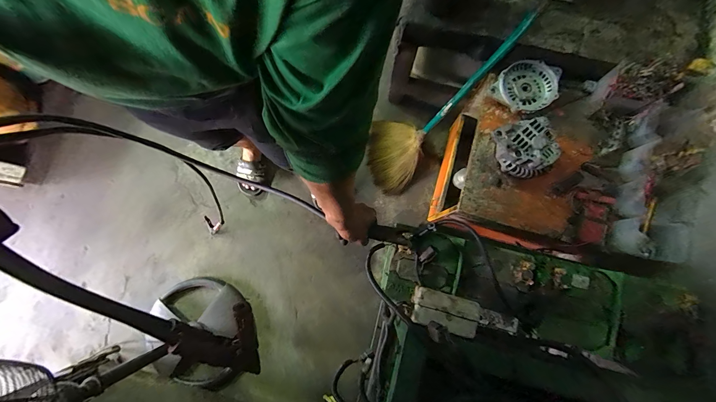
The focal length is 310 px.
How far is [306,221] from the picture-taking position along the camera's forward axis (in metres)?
1.283

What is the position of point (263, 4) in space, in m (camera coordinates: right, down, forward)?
(-0.059, -0.122, 0.190)

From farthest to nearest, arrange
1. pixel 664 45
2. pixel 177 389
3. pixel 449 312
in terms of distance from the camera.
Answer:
pixel 177 389
pixel 664 45
pixel 449 312

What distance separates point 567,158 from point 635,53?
1.034 feet

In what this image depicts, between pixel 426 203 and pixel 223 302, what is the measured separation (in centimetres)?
90.1

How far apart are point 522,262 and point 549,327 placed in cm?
13.5

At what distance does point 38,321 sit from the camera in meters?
1.246

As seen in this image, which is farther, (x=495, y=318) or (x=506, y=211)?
(x=506, y=211)

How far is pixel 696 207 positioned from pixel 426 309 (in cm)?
67.4

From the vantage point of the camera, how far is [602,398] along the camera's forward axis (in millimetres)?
449

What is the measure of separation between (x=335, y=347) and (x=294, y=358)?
0.557 ft

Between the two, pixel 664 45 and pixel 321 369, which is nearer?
pixel 664 45

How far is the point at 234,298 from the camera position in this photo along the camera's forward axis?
121.6cm

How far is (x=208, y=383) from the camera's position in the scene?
115.3 cm

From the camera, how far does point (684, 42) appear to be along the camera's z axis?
736 millimetres

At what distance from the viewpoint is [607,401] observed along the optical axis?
0.447 metres

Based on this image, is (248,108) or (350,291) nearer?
(248,108)

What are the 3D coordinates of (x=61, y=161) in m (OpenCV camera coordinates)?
(-1.323, -0.175, 1.364)

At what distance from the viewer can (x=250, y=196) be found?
1296 mm

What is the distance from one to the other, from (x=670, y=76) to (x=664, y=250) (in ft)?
1.310

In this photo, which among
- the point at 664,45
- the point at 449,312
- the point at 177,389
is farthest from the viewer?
the point at 177,389

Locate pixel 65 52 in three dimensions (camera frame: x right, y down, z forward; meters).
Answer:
(-0.255, -0.129, 0.266)

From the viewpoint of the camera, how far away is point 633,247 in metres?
0.682
